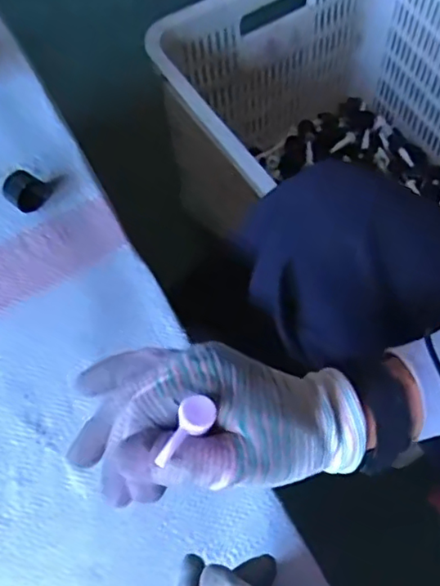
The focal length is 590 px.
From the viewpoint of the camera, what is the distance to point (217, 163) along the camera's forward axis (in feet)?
2.64

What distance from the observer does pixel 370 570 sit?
775 millimetres

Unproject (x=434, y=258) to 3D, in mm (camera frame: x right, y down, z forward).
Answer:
(152, -23, 407)

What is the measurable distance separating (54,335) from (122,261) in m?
0.08

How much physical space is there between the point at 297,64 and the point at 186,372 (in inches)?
33.87

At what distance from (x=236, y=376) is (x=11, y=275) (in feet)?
0.96

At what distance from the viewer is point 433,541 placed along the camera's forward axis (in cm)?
78.1

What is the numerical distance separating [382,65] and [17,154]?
766mm

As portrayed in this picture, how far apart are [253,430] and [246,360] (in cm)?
3.9

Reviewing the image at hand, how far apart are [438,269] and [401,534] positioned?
545 millimetres

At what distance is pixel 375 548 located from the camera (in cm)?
79.1

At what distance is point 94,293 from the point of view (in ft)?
1.64

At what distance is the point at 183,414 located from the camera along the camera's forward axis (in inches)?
10.60

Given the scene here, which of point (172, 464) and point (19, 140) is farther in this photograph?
point (19, 140)

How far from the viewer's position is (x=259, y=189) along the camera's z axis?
689mm

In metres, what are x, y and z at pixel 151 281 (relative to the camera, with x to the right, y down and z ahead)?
(-0.056, -0.007, 0.502)

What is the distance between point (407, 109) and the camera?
1065 mm

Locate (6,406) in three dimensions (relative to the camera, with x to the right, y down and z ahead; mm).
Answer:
(-159, 88, 453)

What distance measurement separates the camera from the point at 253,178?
2.294ft
